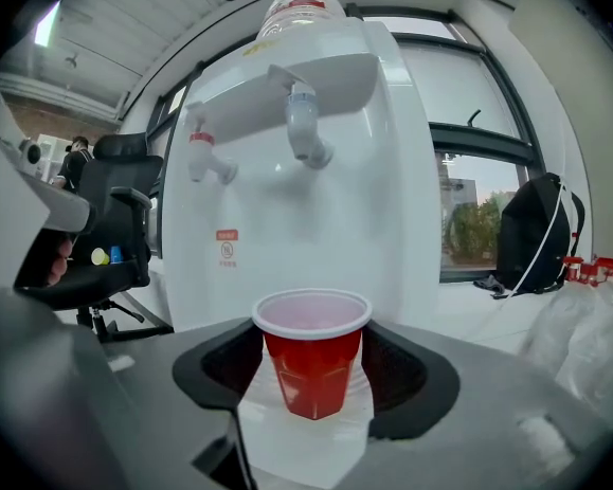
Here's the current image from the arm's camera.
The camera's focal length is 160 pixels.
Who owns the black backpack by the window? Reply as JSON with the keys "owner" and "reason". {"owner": null, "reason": "The photo doesn't show who the backpack belongs to."}
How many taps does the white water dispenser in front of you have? The dispenser has two taps.
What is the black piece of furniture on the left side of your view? An office chair.
What's the camera's distance to the red plastic cup located at column 311, row 354? Reply in plain English. Approximately 6.4cm.
